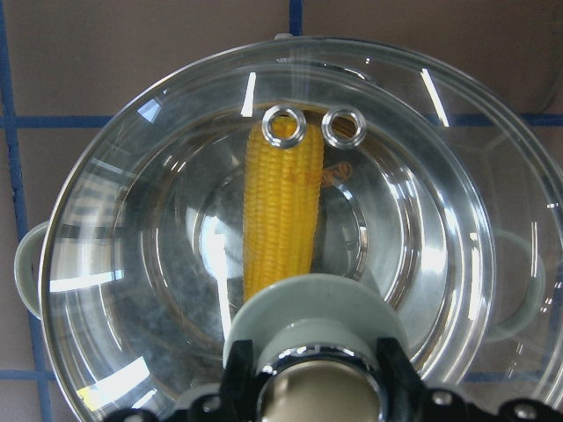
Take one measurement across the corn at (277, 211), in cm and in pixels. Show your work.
True size ≈ 4.8 cm
Edges: (244, 210), (317, 214)
Apparent size = √((317 − 244)² + (214 − 210)²) = 73 px
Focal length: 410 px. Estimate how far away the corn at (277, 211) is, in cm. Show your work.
Depth = focal length × true size ÷ apparent size = 410 × 4.8 ÷ 73 = 27.0 cm
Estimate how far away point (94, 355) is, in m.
0.215
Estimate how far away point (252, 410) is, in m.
0.131
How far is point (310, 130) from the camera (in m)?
0.249
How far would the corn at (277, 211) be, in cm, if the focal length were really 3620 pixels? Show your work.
Depth = focal length × true size ÷ apparent size = 3620 × 4.8 ÷ 73 = 238.0 cm
